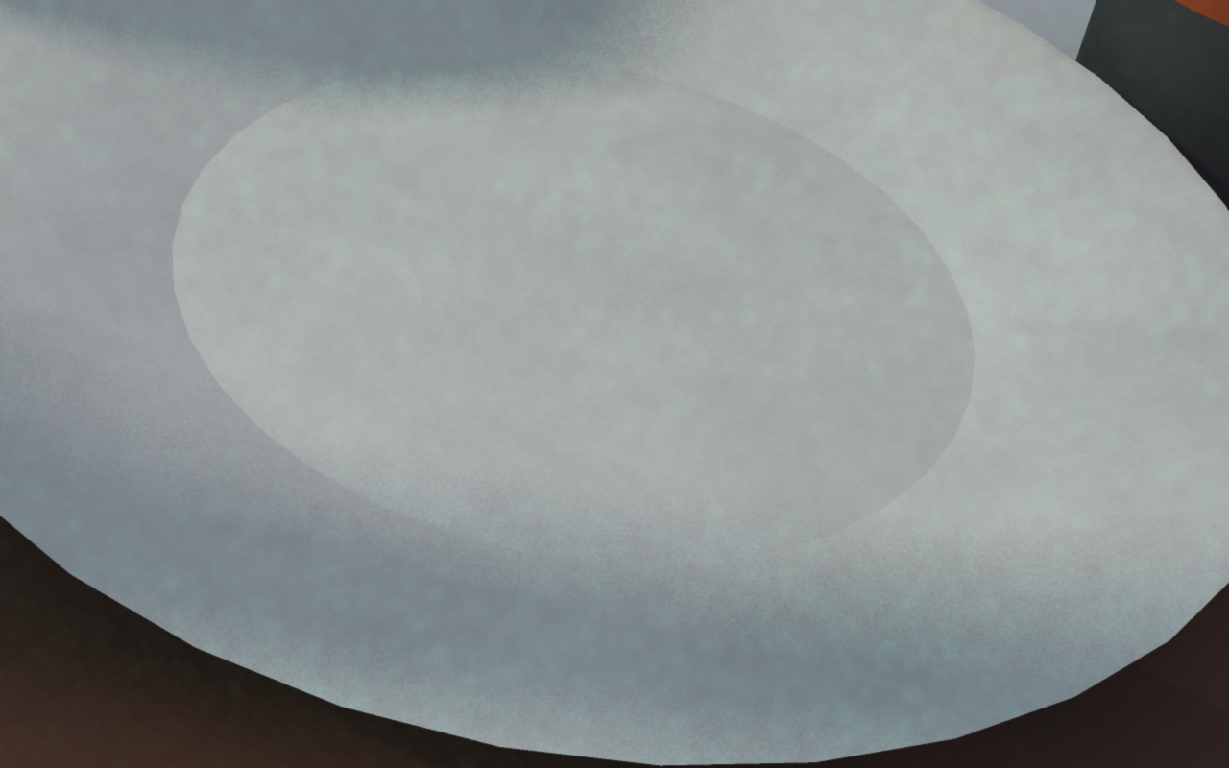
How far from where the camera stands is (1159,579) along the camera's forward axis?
364mm

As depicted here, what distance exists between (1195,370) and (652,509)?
105mm

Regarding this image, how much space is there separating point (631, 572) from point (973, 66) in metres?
0.166

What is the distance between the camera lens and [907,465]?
1.300ft

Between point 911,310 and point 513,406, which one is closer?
point 513,406

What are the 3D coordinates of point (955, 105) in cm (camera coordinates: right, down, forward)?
(6.9, -5.6, 47.3)

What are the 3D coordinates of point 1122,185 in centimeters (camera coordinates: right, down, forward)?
(9.9, -3.8, 45.3)

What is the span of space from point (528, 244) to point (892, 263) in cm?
7.0

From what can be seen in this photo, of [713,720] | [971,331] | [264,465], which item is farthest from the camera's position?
[971,331]

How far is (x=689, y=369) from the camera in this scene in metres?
0.406

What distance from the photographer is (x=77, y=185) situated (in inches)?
16.07

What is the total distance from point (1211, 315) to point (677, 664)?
0.140m

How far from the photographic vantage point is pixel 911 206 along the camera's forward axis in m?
0.455

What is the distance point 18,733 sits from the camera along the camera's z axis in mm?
326

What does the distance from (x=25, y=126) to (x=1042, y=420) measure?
186 mm

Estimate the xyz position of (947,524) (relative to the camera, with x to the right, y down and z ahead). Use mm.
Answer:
(54, 23, 381)

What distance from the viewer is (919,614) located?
357mm

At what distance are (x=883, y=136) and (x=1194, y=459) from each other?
0.108 meters

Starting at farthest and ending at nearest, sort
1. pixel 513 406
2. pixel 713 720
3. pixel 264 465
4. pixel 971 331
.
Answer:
pixel 971 331, pixel 513 406, pixel 264 465, pixel 713 720

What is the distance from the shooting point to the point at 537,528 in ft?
1.212

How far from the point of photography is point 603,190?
1.455 feet

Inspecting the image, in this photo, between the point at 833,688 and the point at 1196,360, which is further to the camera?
the point at 1196,360
